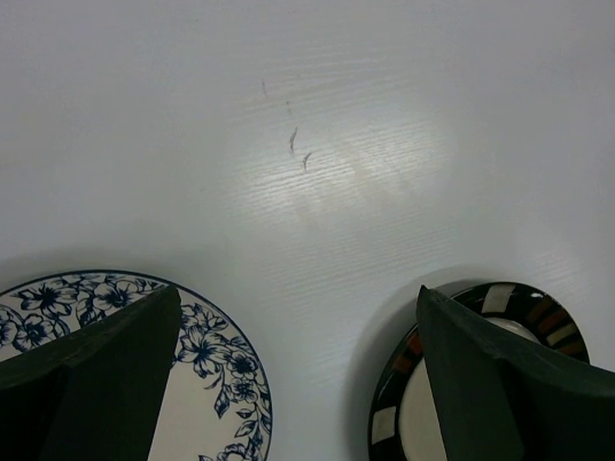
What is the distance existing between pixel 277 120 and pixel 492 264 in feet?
0.717

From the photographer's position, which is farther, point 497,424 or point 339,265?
point 339,265

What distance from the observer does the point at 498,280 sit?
0.384 meters

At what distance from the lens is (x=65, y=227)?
281 mm

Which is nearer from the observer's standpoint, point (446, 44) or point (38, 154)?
point (38, 154)

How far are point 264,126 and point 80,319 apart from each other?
0.173 m

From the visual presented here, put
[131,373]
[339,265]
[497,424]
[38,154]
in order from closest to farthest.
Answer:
[497,424], [131,373], [38,154], [339,265]

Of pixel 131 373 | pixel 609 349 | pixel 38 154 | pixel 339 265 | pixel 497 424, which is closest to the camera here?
pixel 497 424

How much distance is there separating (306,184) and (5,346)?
0.708 ft

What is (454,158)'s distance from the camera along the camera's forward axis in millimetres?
363

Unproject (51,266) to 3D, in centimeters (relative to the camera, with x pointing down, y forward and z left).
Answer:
(2.2, 28.0, 15.9)

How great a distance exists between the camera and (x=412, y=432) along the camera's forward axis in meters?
0.360

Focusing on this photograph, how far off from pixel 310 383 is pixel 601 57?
15.17 inches

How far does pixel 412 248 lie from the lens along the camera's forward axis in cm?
35.7

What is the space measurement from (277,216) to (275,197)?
0.013 m

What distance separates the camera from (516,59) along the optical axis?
374mm

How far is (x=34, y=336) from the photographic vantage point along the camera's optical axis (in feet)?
0.899

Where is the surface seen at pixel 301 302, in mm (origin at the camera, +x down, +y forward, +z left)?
(53, 332, 5)

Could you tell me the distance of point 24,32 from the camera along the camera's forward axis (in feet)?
0.883

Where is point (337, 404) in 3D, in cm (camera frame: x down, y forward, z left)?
(13.6, 34.7, -2.4)

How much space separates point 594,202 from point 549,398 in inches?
16.55

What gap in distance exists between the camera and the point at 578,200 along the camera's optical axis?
1.329ft
